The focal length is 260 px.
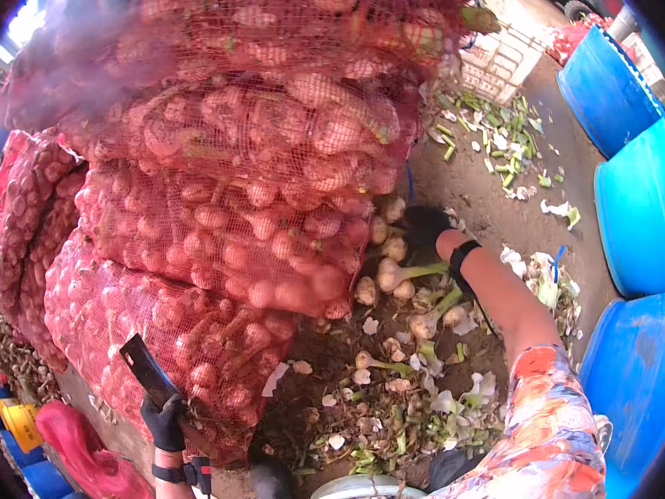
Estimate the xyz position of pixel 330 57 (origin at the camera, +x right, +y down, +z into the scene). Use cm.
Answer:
(0.0, -13.8, 14.4)

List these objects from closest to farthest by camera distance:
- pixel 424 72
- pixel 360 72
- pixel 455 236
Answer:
pixel 360 72 < pixel 424 72 < pixel 455 236

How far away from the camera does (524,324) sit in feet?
0.784

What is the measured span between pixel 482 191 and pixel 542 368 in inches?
18.26

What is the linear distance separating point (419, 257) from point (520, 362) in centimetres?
31.8

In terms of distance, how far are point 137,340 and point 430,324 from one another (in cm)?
49.7

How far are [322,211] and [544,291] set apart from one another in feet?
1.687

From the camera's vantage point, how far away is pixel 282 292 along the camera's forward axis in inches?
16.09

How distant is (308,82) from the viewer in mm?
203

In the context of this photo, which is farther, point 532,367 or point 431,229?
point 431,229

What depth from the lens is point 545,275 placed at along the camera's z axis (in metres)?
0.434

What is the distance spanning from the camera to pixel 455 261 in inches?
14.61

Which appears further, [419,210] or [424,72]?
[419,210]

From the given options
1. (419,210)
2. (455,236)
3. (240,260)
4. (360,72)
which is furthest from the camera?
(419,210)

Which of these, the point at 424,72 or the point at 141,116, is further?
the point at 424,72

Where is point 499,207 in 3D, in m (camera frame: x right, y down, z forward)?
(0.412, -0.106, 0.524)

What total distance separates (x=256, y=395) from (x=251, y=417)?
0.149 feet

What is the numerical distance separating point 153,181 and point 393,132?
379 mm

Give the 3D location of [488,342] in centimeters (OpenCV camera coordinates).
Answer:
(34.7, 20.5, 45.9)

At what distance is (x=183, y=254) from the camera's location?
362mm

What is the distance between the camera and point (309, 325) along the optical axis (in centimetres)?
48.3

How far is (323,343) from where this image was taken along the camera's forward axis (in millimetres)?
479

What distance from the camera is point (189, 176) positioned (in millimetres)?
347
